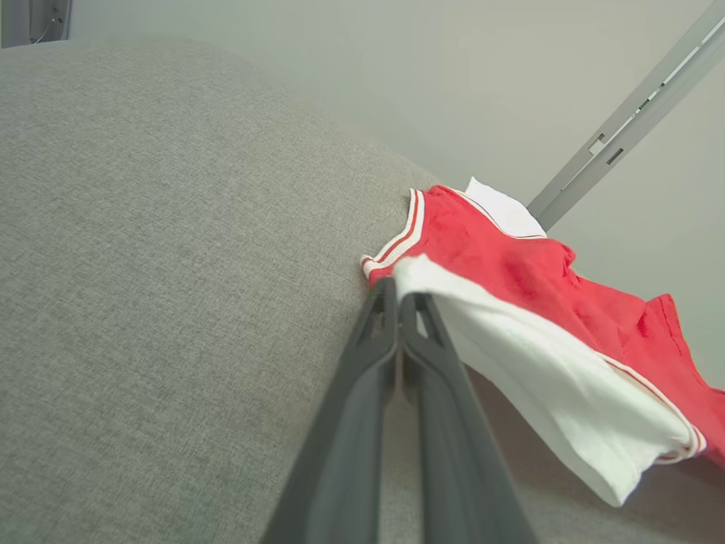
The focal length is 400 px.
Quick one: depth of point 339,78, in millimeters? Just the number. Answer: 736
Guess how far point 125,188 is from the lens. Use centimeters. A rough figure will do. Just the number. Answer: 23
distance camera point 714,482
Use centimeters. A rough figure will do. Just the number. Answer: 30
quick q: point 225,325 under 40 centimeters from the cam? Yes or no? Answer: yes
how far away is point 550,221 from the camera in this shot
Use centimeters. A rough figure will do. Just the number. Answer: 81
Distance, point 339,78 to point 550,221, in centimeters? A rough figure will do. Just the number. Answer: 51
